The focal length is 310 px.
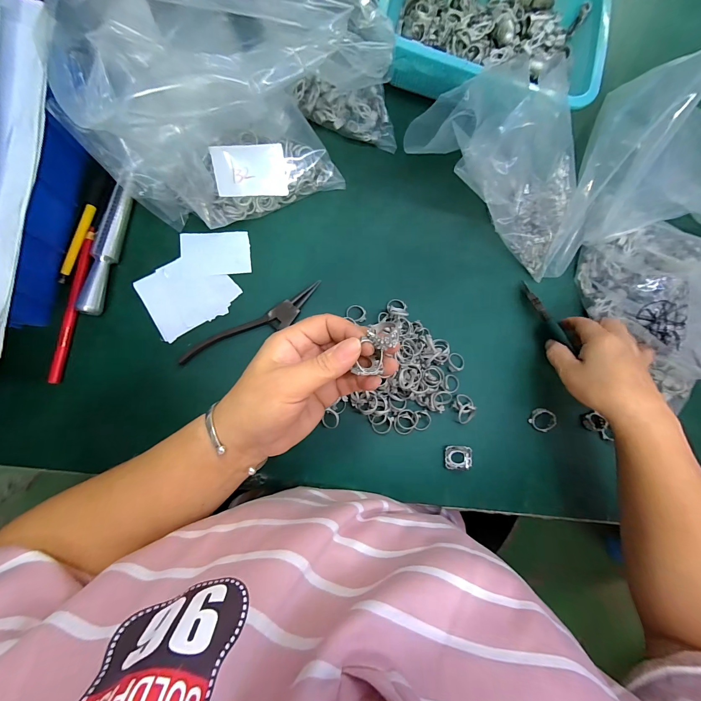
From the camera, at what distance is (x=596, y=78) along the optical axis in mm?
363

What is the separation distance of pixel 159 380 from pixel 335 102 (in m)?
0.390

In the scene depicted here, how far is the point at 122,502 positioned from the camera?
202mm

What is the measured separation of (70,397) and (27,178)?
0.693ft

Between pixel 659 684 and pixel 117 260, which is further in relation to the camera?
pixel 117 260

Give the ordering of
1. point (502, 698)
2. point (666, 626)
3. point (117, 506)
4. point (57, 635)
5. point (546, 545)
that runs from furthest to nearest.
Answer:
point (546, 545), point (666, 626), point (117, 506), point (502, 698), point (57, 635)

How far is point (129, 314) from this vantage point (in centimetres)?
33.3

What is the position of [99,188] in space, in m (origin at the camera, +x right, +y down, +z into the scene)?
(-0.281, -0.181, 0.347)

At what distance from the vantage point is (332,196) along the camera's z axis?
1.254 feet

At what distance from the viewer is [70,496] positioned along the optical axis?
206mm

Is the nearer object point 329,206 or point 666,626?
point 666,626

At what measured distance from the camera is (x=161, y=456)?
0.213 meters

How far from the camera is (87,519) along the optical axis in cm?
19.7

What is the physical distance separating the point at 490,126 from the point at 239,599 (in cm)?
41.9

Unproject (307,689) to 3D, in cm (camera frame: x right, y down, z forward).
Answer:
(-1.7, 13.6, 12.5)

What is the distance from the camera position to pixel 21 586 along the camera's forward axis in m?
0.150

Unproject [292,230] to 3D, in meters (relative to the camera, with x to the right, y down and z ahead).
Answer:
(-0.070, -0.144, 0.373)

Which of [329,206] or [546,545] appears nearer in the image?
[329,206]

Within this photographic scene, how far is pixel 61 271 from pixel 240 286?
0.181 meters

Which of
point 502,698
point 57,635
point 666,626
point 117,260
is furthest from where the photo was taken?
point 117,260

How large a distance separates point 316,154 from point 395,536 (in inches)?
15.75

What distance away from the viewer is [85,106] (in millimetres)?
208

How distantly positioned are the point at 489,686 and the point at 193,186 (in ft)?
1.502
